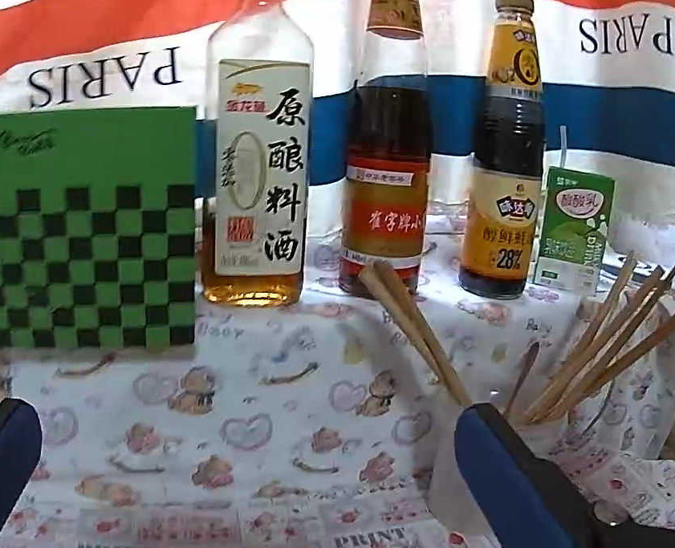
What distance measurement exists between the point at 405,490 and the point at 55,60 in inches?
16.99

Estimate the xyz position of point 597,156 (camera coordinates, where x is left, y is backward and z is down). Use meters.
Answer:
(-0.267, -0.439, -0.113)

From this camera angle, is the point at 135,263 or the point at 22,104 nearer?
the point at 135,263

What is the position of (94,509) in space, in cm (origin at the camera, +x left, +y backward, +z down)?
(16.8, -29.6, 17.4)

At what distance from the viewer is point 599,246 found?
406mm

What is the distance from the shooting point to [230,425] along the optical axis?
0.317m

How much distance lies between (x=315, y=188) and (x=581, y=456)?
356mm

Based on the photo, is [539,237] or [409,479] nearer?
[409,479]

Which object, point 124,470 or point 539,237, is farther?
point 539,237

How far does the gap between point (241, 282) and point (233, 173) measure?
0.242 feet

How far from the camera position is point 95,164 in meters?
0.217

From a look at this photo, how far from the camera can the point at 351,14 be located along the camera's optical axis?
0.319 m

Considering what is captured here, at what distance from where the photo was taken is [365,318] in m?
0.332

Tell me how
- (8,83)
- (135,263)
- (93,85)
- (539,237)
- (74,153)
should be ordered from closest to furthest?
(74,153) → (135,263) → (8,83) → (93,85) → (539,237)

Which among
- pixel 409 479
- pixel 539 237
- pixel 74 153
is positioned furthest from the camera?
pixel 539 237

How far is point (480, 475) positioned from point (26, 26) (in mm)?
349

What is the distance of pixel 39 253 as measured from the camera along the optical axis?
0.220 m

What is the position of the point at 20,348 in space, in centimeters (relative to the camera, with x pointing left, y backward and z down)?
(18.8, -25.0, 4.7)

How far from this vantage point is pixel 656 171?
1.185 ft

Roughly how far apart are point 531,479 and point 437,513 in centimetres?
29.8

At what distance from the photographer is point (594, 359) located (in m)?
0.305

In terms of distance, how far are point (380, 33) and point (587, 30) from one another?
246mm

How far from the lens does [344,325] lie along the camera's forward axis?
1.064ft
